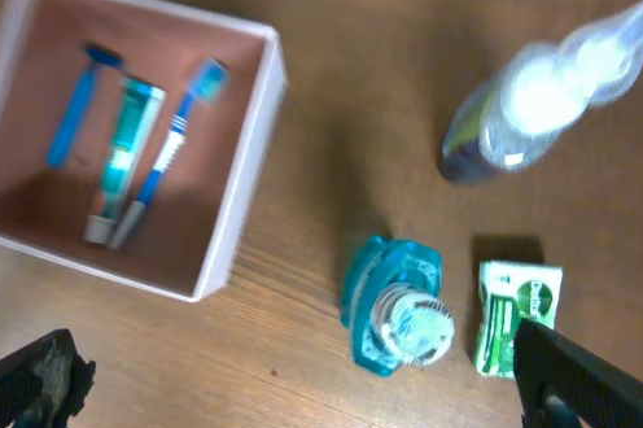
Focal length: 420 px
Prompt: To get the blue toothbrush located at (206, 87) sharp after focusing on the bottle located at (563, 77), would the focus have to move closer in?
Response: no

Prompt: If the image were wrongly displayed as its mirror image, which way would one look from the blue toothbrush located at (206, 87) to find the bottle located at (563, 77), left or right?
Response: left

Prompt: Pushing the blue toothbrush located at (206, 87) in a straight line until it touches the bottle located at (563, 77): which way does the blue toothbrush located at (206, 87) travel in the camera's view, left or right?
Response: right

Prompt: If the two were slid sideways, each keeping its distance from the camera, until they overlapped in the picture, which of the blue toothbrush located at (206, 87) or the bottle located at (563, 77) would be partly hidden?
Response: the blue toothbrush

